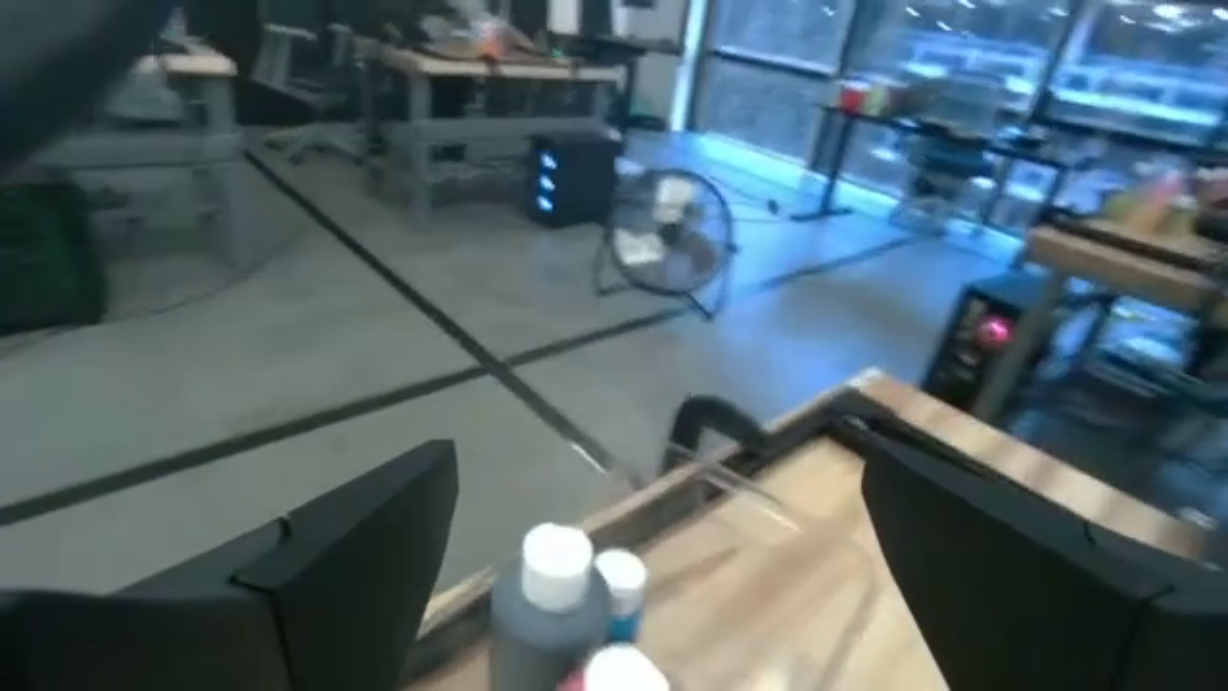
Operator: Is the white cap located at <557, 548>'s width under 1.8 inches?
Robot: yep
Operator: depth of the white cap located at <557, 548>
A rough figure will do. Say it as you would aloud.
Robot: ten inches
